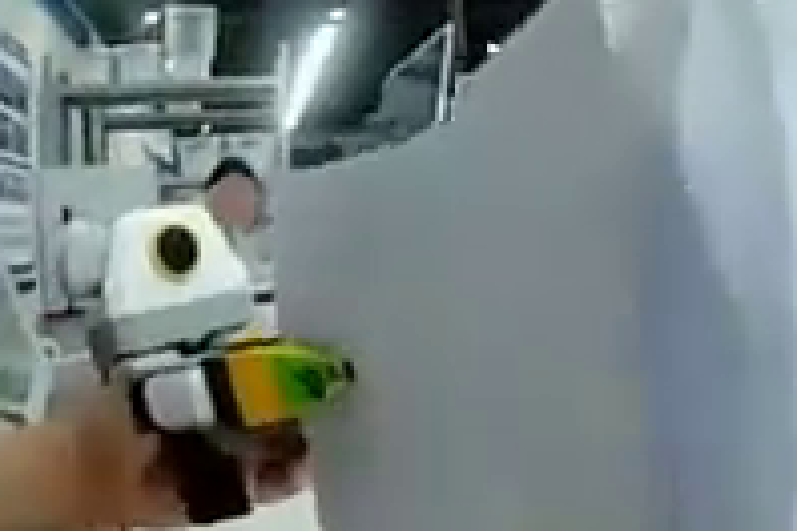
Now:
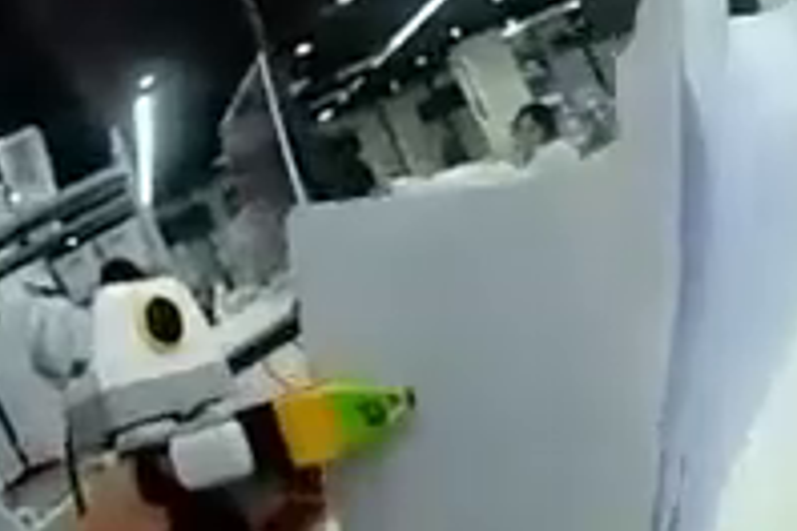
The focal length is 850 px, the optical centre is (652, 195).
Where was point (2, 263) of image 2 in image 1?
[131, 116]
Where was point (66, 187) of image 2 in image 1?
[219, 76]
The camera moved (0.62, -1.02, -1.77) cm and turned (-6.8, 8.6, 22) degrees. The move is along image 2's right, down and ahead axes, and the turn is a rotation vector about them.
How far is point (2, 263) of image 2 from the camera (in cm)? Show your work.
Same point in image 1: (131, 116)
Lens distortion: too large to triangulate
Depth ≈ 376.6 cm
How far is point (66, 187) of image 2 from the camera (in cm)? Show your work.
Same point in image 1: (219, 76)
Lens distortion: too large to triangulate
Depth ≈ 391.4 cm
